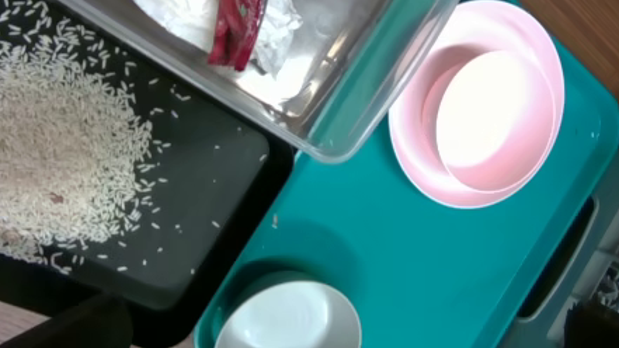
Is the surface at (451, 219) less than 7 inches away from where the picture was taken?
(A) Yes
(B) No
(B)
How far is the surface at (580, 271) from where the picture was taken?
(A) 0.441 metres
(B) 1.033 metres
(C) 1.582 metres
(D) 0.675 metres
(A)
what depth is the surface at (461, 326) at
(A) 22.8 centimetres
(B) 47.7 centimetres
(B)
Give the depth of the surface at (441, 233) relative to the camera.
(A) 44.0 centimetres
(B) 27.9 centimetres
(A)
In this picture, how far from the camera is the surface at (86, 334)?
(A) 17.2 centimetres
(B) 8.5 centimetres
(B)
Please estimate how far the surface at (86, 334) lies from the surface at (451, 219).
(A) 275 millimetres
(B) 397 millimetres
(B)
